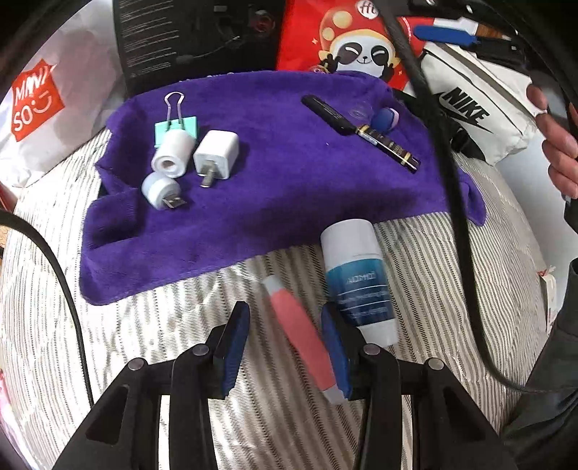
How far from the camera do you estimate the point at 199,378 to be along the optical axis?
2.50 inches

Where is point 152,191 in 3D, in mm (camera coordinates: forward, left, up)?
(129, 91, 41)

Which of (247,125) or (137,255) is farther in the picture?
(247,125)

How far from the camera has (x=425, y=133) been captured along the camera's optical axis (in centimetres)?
19.9

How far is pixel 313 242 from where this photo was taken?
150 millimetres

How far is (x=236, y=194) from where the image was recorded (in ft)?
0.520

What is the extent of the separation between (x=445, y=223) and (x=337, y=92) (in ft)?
0.703

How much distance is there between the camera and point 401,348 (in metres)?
0.130

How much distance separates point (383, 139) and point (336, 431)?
0.874ft

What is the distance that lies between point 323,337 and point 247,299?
2.03 inches

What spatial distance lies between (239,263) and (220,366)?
7.8 cm

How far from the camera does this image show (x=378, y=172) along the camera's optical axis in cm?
19.0

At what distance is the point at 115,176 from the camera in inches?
4.70

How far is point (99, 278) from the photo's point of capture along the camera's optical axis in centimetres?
10.2

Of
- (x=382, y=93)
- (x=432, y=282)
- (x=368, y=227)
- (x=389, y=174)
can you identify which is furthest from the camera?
(x=382, y=93)

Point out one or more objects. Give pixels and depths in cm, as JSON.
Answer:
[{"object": "striped bedding", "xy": [144, 325], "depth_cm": 11.7}, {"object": "pink tube", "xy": [301, 336], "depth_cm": 11.7}]

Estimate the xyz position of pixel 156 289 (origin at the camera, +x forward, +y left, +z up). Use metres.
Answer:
(0.128, 0.086, -0.025)

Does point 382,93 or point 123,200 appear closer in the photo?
point 123,200
